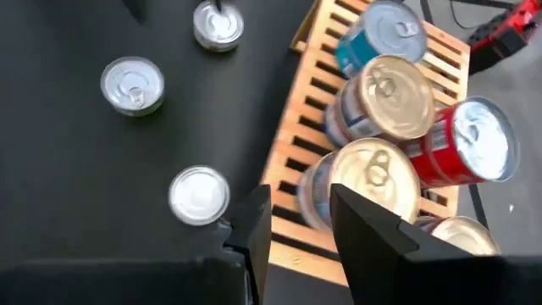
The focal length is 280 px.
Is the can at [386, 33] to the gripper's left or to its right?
right
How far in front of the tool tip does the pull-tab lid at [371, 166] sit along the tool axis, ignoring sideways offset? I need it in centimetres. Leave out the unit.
11.6
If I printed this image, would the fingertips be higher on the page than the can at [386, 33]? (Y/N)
N.
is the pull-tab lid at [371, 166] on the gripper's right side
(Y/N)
Y.
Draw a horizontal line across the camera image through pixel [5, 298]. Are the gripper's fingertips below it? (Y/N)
N.
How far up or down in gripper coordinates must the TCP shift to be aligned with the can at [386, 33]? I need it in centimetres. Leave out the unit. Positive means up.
7.2
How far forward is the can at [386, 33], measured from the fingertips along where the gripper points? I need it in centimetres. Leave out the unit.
23.7
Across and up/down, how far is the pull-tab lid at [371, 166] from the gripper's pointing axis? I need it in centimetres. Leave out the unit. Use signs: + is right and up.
(7.5, -3.7)
